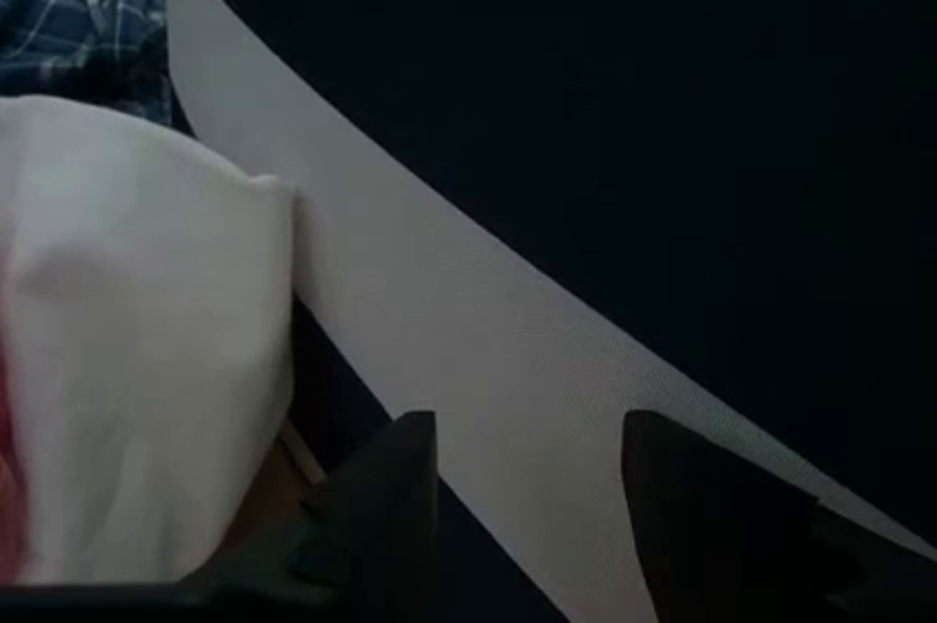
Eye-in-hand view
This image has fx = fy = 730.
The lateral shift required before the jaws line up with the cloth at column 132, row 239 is 9 centimeters to the left.
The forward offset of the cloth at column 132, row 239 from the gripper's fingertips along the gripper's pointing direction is 7 centimeters.
